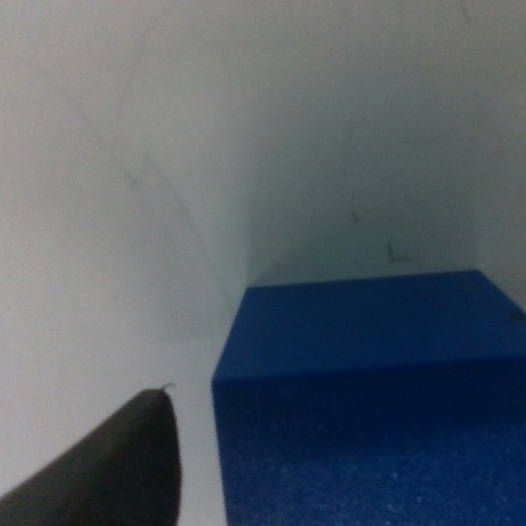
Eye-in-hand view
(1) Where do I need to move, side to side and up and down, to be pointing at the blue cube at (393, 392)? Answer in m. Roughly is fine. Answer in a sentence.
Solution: Move 0.00 m to the right and 0.02 m up to align with the blue cube at (393, 392).
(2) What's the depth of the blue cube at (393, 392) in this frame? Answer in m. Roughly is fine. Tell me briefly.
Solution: Close to 0.10 m.
